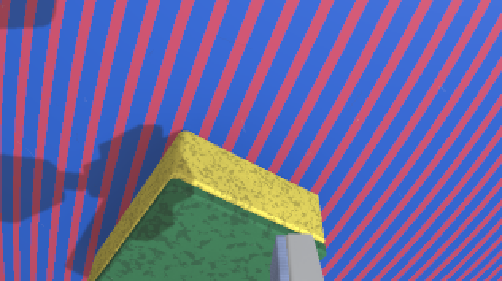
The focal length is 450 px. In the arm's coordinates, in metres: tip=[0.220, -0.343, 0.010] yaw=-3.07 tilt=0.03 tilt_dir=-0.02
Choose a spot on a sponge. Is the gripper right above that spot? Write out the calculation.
Sponge: pixel (197, 245)
Going straight down, the gripper lands at: (165, 74)
Offset right in the image ≈ 0.016 m
Offset up in the image ≈ -0.056 m
Image right, in the arm's axes = (cos(yaw), sin(yaw)) = (cos(-3.07), sin(-3.07)) = (-0.997, -0.072)
Image up, in the arm's axes = (-sin(yaw), cos(yaw)) = (0.072, -0.997)
Move = offset right × image right + offset up × image up = 0.016 × (-0.997, -0.072) + (-0.056) × (0.072, -0.997) = (-0.020, 0.055) m
Target = tip + move = (0.220, -0.343) + (-0.020, 0.055) = (0.200, -0.288) m
Length of the move = √((-0.020)² + 0.055²) = 0.059 m
Lined up (within 0.02 m)? 0.059 ≥ 0.02, so no
